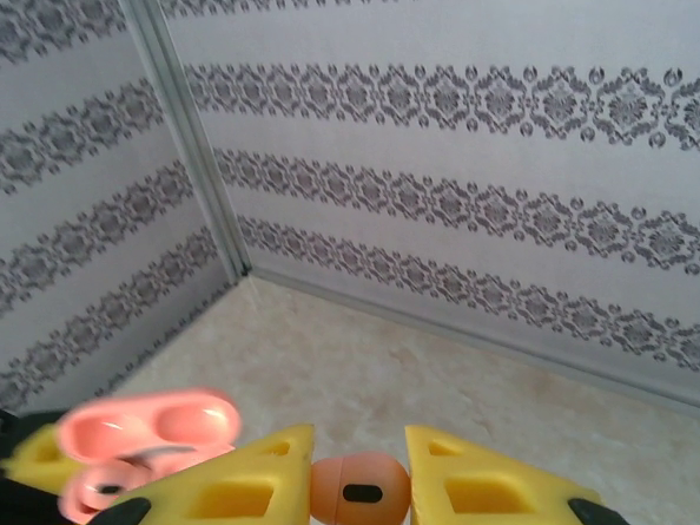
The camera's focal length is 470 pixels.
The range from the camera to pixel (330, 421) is 24 in.
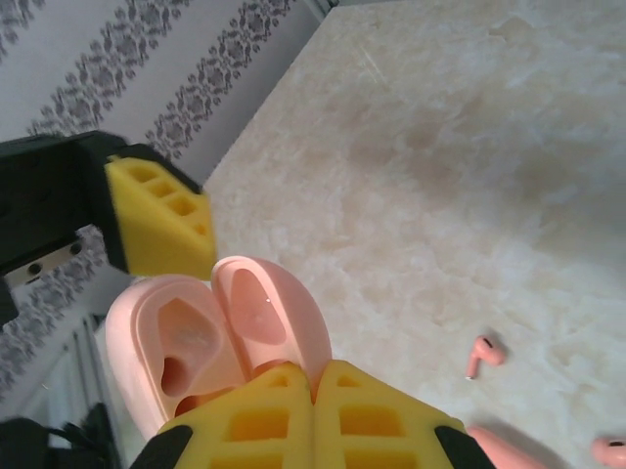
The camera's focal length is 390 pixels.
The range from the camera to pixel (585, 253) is 10 in.
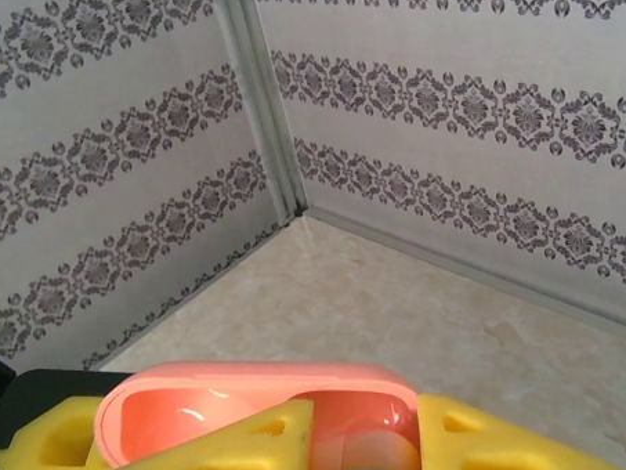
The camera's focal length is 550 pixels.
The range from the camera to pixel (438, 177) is 25 in.
